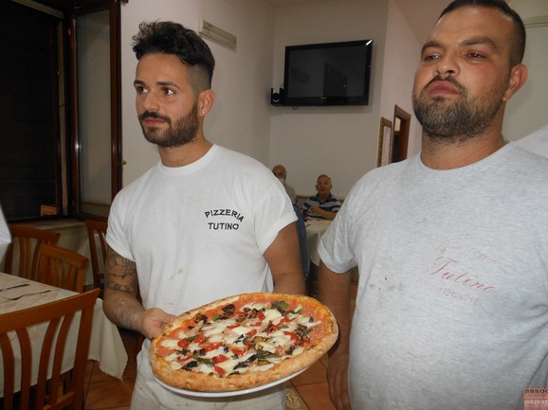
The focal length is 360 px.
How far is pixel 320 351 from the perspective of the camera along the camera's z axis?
0.82 metres

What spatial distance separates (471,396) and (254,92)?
4654 mm

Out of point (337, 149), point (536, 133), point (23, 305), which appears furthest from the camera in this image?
point (337, 149)

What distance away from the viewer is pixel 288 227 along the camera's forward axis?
47.7 inches

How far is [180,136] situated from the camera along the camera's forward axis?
4.05 feet

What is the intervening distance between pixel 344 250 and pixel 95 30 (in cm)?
304

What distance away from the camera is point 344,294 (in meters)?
1.27

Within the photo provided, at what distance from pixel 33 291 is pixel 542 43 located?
2884 millimetres

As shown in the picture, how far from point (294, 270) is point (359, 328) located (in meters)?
0.29

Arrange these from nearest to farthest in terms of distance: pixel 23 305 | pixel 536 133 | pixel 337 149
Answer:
pixel 536 133, pixel 23 305, pixel 337 149

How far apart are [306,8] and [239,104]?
1729mm

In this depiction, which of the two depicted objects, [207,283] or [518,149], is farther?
[207,283]

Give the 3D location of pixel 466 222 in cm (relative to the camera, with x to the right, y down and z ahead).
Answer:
(47, 4, 88)

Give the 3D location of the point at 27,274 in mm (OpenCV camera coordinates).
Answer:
(-1703, 479, 2478)

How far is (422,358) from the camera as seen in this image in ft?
2.90

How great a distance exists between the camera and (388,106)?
527 centimetres

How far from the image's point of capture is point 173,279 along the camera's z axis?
46.2 inches

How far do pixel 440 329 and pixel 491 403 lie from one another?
0.66 feet

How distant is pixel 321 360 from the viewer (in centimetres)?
287

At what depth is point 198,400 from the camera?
3.49 feet

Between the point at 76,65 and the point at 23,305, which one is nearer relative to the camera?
the point at 23,305

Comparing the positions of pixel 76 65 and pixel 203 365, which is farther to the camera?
pixel 76 65

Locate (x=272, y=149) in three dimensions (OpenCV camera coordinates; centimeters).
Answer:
(-2, -85, 552)
